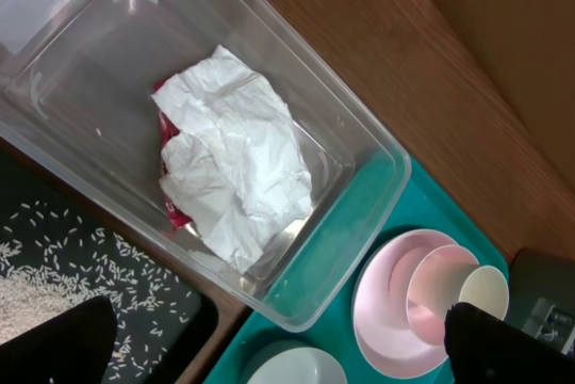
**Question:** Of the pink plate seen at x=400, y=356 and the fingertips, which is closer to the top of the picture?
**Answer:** the fingertips

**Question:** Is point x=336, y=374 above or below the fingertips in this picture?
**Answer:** below

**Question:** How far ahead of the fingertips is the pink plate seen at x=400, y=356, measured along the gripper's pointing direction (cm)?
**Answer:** 23.3

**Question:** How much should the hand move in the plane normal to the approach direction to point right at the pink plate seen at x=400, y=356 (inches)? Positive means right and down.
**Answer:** (+6.0, +12.2)

